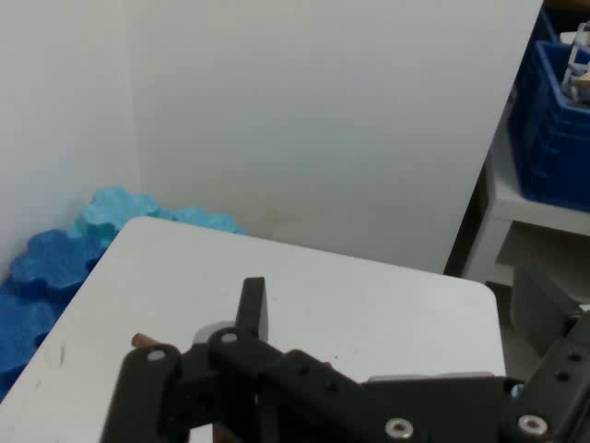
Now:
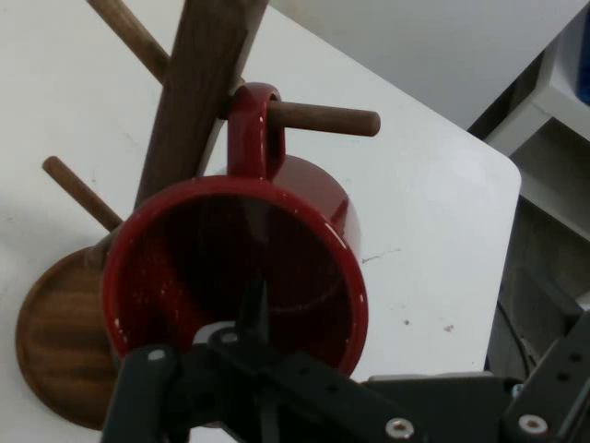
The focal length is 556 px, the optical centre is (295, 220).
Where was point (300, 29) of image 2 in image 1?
[282, 245]
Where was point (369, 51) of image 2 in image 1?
[343, 221]
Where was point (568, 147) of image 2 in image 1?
[545, 231]
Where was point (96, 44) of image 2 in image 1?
[141, 322]
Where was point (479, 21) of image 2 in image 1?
[419, 173]
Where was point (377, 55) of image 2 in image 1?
[351, 222]
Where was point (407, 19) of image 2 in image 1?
[363, 190]
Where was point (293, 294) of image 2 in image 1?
out of view
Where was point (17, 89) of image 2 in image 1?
[98, 380]
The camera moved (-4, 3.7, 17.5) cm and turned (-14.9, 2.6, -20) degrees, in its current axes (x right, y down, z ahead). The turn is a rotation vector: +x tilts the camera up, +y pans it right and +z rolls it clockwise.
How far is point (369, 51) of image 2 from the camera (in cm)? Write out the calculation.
Same point in image 1: (343, 221)
Lens distortion: small
Without the rotation = (343, 221) rotated by (14.9, -2.6, 20) degrees = (341, 89)
Shift in y = 89 - 51 = 38 px
Pixels from centre = 89 - 220 = -131 px
Depth = (focal length × move down - pixels from centre × move ahead) / shift = (556 × 3.7 - (-131) × 17.5) / 38 = (2057.2 - (-2292.5)) / 38 = 4349.7 / 38 = 114.5 cm
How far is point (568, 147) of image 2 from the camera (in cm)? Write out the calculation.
Same point in image 1: (545, 231)
Lens distortion: small
Without the rotation = (545, 231) rotated by (14.9, -2.6, 20) degrees = (524, 169)
Shift in x = 524 - 568 = -44 px
Pixels from centre = 524 - 295 = 229 px
Depth = (focal length × move right - pixels from centre × move ahead) / shift = (556 × (-4) - 229 × 17.5) / (-44) = (-2224 - 4007.5) / (-44) = -6231.5 / (-44) = 141.6 cm
